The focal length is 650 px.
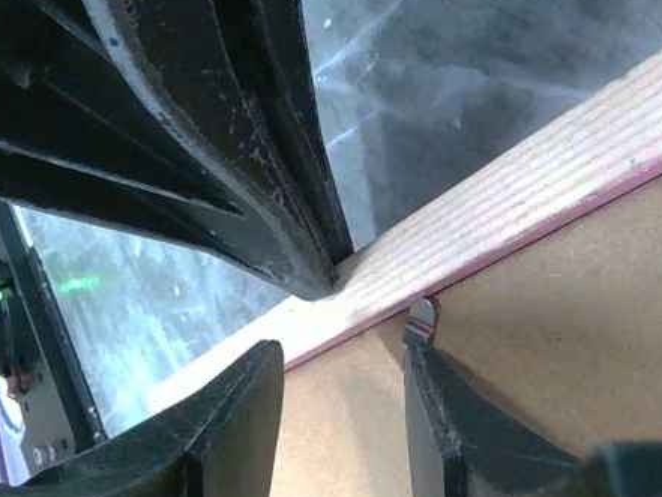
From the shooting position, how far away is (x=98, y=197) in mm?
142

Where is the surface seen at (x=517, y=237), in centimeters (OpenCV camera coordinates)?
(3.5, -0.2, 11.9)

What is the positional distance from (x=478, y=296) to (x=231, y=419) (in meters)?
0.065

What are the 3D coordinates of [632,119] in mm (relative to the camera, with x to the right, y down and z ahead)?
(47, -20, 100)

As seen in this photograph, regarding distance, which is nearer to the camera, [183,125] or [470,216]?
[183,125]

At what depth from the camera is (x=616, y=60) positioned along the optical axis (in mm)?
121

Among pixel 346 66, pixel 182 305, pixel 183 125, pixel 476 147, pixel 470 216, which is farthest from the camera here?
pixel 182 305

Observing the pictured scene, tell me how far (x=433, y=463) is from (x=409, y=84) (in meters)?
0.102

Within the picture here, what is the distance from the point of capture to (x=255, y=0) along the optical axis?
0.104m

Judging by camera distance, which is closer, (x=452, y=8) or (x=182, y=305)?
(x=452, y=8)

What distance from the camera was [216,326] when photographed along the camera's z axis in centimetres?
24.0

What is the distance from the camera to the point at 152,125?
12.1 centimetres

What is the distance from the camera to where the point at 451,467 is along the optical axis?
0.075 meters

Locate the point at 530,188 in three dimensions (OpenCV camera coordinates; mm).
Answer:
(36, -11, 115)

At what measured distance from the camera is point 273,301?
0.211 meters

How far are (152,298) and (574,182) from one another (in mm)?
205

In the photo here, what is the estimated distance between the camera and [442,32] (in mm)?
151

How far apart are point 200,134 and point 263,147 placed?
0.71 inches

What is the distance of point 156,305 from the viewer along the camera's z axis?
273 millimetres

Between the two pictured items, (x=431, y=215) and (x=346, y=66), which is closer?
(x=431, y=215)

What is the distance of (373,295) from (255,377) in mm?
42

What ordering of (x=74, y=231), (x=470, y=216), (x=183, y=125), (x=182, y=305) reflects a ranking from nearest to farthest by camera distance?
(x=183, y=125), (x=470, y=216), (x=182, y=305), (x=74, y=231)

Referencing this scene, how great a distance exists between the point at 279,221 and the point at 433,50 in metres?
0.058
